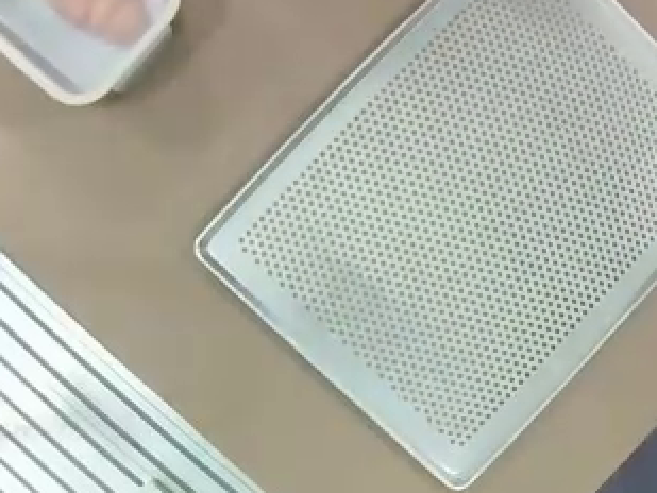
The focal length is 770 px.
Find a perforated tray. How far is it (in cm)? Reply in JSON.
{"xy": [479, 205], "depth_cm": 62.5}
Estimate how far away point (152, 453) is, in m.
0.780
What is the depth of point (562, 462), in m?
0.660
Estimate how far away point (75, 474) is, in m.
0.778
